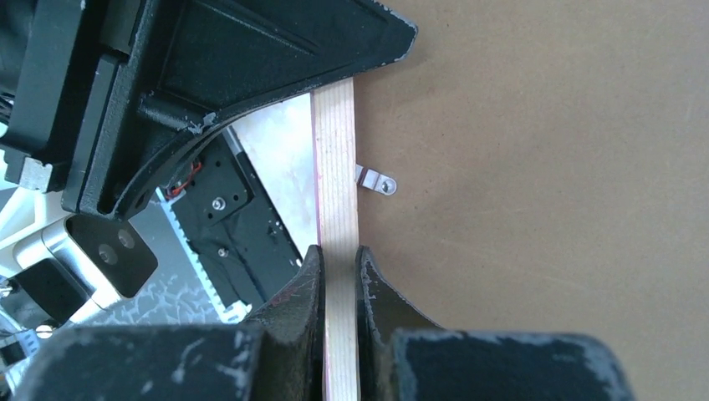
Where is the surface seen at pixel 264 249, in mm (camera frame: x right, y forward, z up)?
(-94, 377, -48)

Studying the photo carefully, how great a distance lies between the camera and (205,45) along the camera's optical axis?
4.61 inches

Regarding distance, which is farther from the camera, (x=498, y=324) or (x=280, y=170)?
(x=280, y=170)

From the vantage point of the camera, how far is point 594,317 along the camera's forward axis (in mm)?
223

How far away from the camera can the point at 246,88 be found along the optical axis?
0.123 metres

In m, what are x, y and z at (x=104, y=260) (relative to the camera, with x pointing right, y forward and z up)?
(-0.102, 0.146, -0.023)

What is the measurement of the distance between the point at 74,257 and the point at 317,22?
0.126m

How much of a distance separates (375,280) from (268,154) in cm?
28.3

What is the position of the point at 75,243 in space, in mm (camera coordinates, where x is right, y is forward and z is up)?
(-106, 136, -15)

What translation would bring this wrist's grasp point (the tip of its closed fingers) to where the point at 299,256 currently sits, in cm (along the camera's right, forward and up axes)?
(-5.2, 21.7, -3.3)

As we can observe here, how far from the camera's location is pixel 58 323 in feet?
0.444

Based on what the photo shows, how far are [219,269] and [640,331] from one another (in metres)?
0.369

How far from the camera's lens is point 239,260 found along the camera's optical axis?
38.5 cm

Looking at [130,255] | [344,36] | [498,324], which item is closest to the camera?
[344,36]

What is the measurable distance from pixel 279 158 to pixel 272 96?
23.8cm

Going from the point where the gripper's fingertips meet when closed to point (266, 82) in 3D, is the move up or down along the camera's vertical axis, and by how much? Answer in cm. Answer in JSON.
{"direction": "up", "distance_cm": 6.2}

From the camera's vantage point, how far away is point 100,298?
0.461 ft

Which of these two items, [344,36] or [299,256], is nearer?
[344,36]

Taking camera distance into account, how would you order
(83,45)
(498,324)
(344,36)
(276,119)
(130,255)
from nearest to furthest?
(83,45) → (344,36) → (130,255) → (498,324) → (276,119)

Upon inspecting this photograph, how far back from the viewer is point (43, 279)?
0.132m

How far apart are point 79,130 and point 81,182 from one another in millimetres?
16

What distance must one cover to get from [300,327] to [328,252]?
7.0 centimetres

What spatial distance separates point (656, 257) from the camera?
216 mm

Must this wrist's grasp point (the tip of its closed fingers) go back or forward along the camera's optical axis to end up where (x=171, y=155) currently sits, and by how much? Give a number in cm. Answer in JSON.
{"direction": "back", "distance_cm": 3.1}

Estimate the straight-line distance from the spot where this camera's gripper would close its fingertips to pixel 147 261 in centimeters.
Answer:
10.1

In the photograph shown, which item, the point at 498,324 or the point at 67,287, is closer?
the point at 67,287

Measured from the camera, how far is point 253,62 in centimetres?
12.1
